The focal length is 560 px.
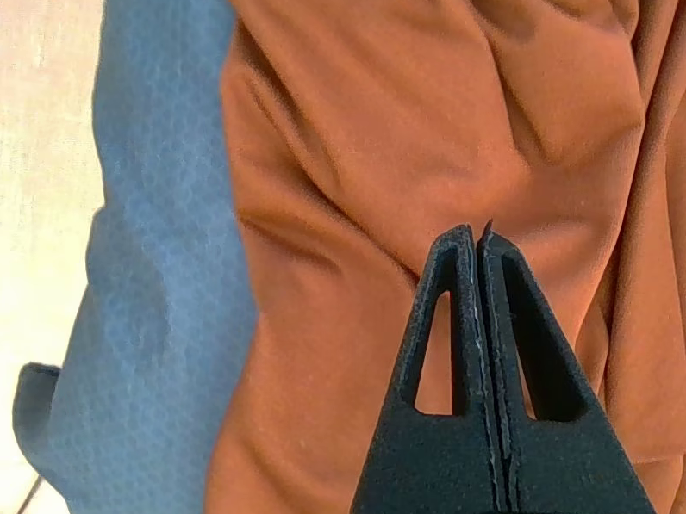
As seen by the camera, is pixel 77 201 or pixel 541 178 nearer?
pixel 541 178

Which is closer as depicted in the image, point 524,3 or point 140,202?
point 524,3

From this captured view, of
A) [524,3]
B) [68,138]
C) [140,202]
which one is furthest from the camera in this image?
[68,138]

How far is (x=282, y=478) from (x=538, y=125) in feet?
0.63

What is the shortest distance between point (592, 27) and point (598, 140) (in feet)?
0.16

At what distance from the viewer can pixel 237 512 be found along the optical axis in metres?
0.25

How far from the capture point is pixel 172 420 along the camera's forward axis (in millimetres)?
289

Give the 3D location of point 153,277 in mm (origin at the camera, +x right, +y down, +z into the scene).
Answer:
(-89, 10, 285)

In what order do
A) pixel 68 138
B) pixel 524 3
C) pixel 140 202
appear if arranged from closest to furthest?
1. pixel 524 3
2. pixel 140 202
3. pixel 68 138

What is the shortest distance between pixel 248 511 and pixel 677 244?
0.25 m

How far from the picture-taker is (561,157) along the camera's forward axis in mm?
249

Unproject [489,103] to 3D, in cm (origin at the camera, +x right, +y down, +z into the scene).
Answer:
(6.3, -6.5, 23.5)

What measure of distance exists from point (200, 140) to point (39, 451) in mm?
195

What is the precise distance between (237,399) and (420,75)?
6.20 inches

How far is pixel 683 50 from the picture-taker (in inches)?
9.29

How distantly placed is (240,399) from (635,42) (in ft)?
0.78

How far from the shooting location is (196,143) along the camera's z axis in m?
0.27

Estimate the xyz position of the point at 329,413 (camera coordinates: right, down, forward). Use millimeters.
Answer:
(-5, 71, 258)

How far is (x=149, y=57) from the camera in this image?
0.930 ft

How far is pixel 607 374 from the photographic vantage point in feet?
0.88

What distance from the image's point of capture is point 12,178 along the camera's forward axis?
0.87 m

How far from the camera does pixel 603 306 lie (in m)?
0.27

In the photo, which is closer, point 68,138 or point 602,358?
point 602,358
